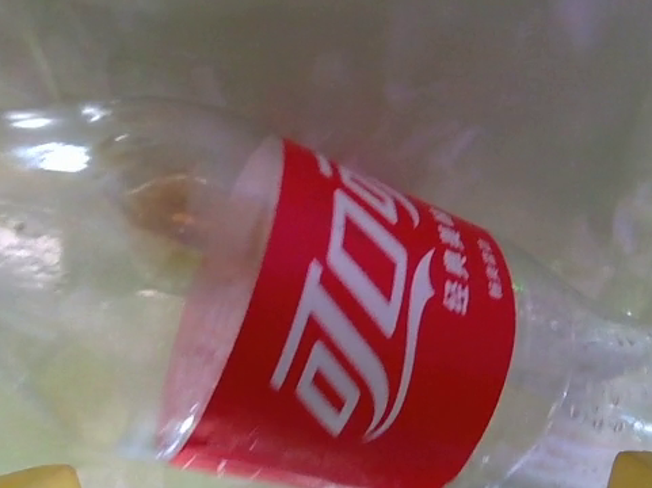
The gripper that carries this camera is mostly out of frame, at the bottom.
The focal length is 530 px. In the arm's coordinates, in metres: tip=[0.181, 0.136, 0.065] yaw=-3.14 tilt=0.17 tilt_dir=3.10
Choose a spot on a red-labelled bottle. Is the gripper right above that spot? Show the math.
Red-labelled bottle: at (346, 330)
Going straight down, the gripper lands at: (344, 484)
Error right in the image ≈ 0.000 m
Error up in the image ≈ 0.034 m
Image right, in the arm's axes = (cos(yaw), sin(yaw)) = (cos(-3.14), sin(-3.14)) = (-1.000, -0.002)
Image up, in the arm's axes = (-sin(yaw), cos(yaw)) = (0.002, -1.000)
Move = error right · image right + error up · image up = 0.000 · (-1.000, -0.002) + 0.034 · (0.002, -1.000) = (0.000, -0.034) m
Target = tip + move = (0.181, 0.136) + (0.000, -0.034) = (0.181, 0.102) m
Distance to move = √(0.000² + (-0.034)²) = 0.034 m
Lined up (within 0.02 m)? 0.034 ≥ 0.02, so no
